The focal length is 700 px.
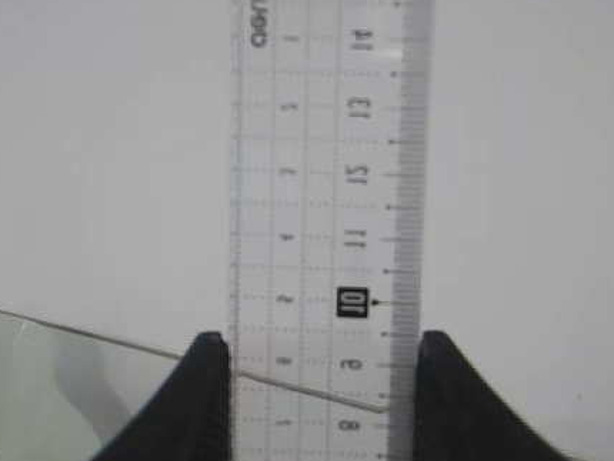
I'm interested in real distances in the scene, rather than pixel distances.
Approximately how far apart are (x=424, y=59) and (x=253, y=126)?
2.8 centimetres

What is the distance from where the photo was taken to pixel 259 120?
10.7 centimetres

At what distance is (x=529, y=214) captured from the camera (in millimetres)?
394

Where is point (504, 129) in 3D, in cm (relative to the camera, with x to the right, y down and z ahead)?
(12.9, -6.6, 45.2)

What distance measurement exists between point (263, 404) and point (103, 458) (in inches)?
1.44

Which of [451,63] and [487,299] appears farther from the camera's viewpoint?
[451,63]

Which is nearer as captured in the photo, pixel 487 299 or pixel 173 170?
pixel 487 299

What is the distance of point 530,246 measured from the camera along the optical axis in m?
0.377

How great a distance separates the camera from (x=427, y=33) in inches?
4.03

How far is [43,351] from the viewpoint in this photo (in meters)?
0.298

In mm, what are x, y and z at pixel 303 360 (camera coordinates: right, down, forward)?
(-1, 21, 112)

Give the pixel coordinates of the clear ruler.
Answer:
(330, 104)

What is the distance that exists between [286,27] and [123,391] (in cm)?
27.7

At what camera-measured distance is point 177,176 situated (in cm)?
46.1

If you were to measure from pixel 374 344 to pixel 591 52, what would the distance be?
0.462 meters

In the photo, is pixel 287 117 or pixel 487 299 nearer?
pixel 287 117

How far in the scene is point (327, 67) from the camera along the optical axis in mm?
104

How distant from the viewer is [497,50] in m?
0.521
